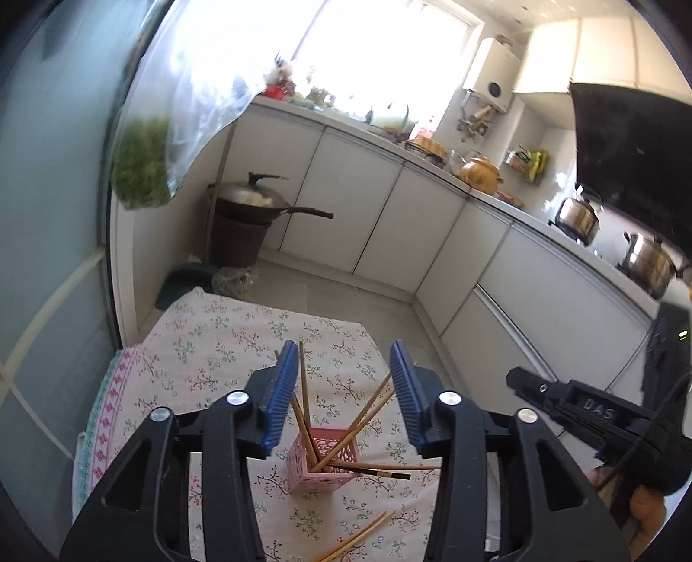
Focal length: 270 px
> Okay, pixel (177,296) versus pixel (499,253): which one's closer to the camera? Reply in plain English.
Weighing pixel (177,296) against pixel (499,253) for camera distance, the nearer is pixel (177,296).
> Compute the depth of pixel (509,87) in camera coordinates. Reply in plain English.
Measured from the camera, pixel (509,87) is 124.3 cm away.
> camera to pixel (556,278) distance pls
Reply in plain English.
Pixel (556,278) lies at roughly 69.3 cm from the camera.
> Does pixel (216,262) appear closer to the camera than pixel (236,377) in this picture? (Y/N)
N
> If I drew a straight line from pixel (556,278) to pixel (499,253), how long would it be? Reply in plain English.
The distance from pixel (556,278) to pixel (499,253) is 32.3 cm.
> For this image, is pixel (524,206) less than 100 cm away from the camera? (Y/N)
N
